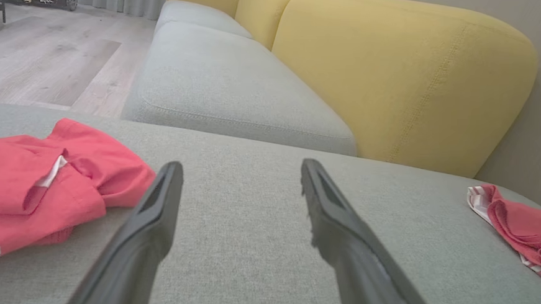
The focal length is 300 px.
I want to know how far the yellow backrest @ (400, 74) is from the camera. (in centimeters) Approximately 73.7 centimeters.
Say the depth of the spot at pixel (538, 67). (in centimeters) Approximately 77.2 centimeters.
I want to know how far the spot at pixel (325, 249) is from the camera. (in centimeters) Approximately 8.4 centimeters.
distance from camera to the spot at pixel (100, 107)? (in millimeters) Approximately 1183 millimeters.
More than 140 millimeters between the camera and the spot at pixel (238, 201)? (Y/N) Y.
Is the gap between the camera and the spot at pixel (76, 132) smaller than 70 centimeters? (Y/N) Y.
